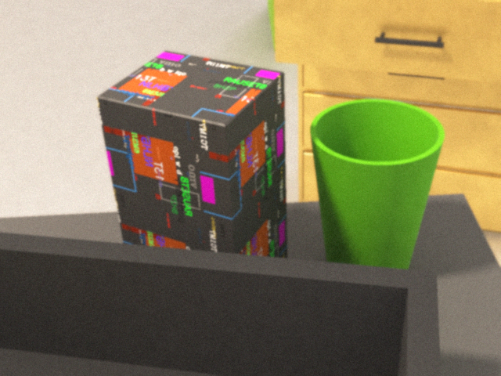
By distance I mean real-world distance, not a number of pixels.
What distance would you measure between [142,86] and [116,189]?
0.059 m

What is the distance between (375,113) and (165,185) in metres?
0.139

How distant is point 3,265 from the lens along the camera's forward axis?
342mm

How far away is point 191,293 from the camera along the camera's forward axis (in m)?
0.328

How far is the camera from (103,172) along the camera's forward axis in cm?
206.0

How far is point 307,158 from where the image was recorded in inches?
70.46

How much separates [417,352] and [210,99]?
0.489ft

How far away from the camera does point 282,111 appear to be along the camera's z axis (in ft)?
1.197

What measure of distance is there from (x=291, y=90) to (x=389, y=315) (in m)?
2.181

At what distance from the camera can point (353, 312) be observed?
0.315m

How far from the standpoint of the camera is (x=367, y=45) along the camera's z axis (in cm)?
132.5

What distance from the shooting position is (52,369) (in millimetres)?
366

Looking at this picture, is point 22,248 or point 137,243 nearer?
point 22,248

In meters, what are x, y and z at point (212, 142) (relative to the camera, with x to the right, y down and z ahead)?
(-0.017, -0.021, 0.319)

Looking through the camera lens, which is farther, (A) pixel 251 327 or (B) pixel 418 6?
(B) pixel 418 6

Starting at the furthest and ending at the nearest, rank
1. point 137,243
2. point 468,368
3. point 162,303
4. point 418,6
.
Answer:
1. point 418,6
2. point 137,243
3. point 468,368
4. point 162,303

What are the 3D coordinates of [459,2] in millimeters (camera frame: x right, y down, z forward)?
(369, -328, 1229)

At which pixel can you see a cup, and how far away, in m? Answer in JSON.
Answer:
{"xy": [371, 192], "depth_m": 0.363}
